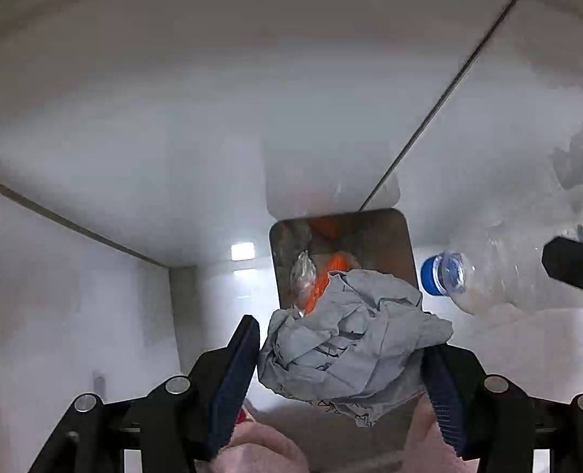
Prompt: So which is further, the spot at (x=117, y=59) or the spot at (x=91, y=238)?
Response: The spot at (x=91, y=238).

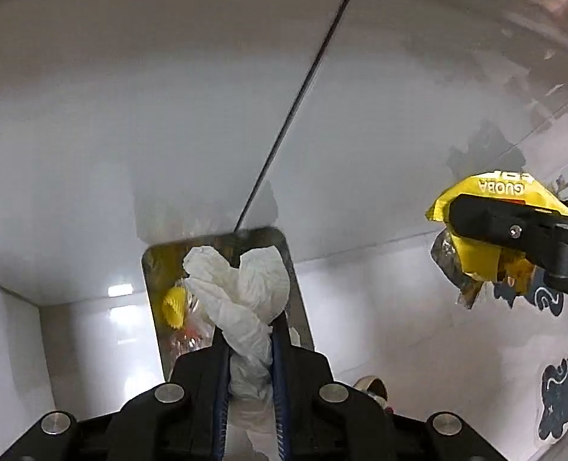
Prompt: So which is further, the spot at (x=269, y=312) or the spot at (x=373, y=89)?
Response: The spot at (x=373, y=89).

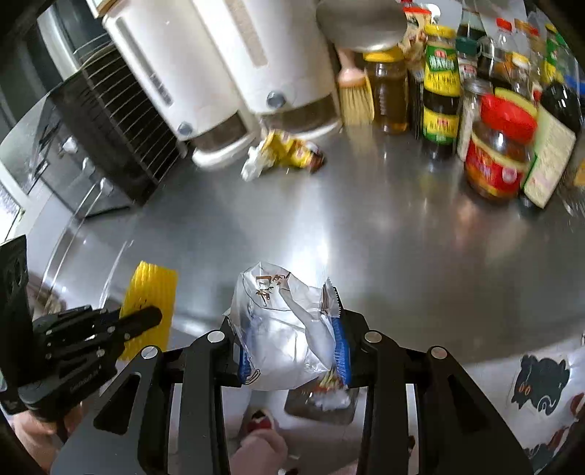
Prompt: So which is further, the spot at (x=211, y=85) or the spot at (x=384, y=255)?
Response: The spot at (x=211, y=85).

